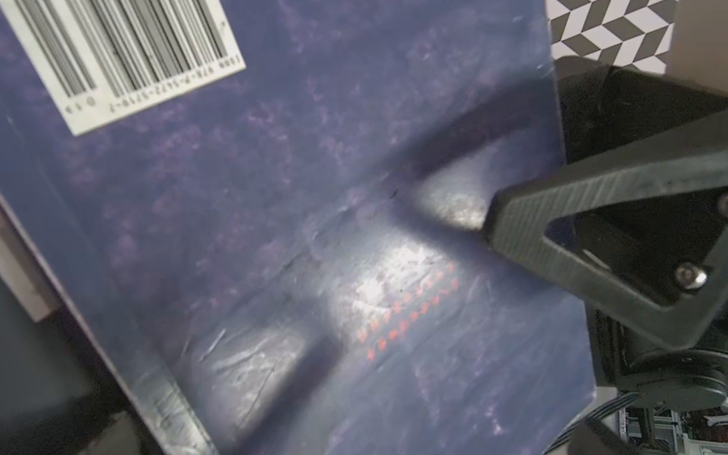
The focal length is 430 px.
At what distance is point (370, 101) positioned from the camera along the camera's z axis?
0.109 m

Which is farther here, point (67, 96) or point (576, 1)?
point (576, 1)

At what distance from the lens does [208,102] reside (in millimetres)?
87

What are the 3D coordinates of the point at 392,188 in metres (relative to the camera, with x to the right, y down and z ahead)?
(0.007, -0.010, 0.115)

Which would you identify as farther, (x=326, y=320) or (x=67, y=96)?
(x=326, y=320)

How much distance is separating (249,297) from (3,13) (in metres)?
0.068

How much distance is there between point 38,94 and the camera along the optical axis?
0.069 m

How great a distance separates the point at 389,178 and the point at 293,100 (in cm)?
3.3

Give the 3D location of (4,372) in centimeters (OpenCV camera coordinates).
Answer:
(-7.5, 2.8, 8.0)

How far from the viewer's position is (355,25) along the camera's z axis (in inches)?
4.09

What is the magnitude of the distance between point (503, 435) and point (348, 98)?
12.0cm

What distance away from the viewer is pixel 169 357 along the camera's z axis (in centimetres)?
8.5

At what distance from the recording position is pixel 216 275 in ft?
0.296

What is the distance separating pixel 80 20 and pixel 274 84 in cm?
4.0

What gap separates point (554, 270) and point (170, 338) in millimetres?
104

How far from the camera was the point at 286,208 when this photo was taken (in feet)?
0.328

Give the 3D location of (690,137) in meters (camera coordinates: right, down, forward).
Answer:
(0.083, -0.022, 0.122)

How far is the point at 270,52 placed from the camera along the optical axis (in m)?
0.093

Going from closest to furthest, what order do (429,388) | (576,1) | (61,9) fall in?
(61,9)
(429,388)
(576,1)

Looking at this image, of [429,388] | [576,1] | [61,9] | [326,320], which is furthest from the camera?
[576,1]

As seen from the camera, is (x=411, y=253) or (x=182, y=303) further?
(x=411, y=253)

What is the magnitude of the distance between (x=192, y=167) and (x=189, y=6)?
0.031 m

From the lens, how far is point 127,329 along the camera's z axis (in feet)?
0.260
